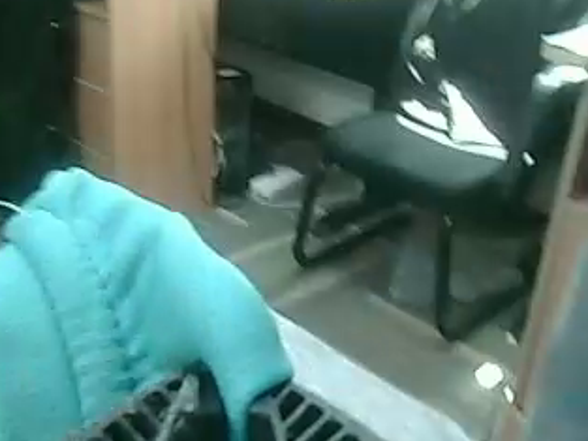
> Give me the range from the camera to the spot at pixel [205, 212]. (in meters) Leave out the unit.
2.34
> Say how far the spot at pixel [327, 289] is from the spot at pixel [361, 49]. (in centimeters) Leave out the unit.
68
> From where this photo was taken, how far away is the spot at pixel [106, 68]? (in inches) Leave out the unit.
79
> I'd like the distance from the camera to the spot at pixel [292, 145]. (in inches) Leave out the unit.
107
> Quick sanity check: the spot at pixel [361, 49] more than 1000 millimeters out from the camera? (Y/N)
Y
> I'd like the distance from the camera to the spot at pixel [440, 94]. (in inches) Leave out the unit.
74
